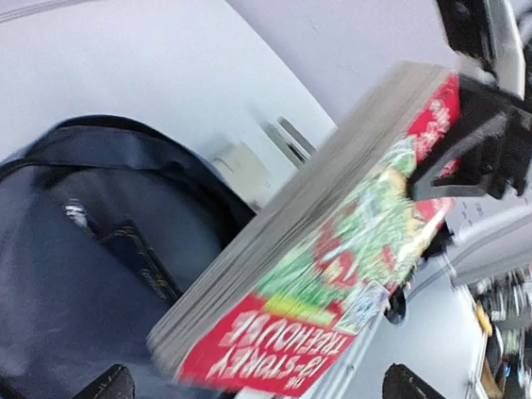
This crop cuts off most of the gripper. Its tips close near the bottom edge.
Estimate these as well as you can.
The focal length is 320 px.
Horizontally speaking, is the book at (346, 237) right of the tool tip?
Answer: Yes
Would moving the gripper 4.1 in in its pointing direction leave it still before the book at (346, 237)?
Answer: No
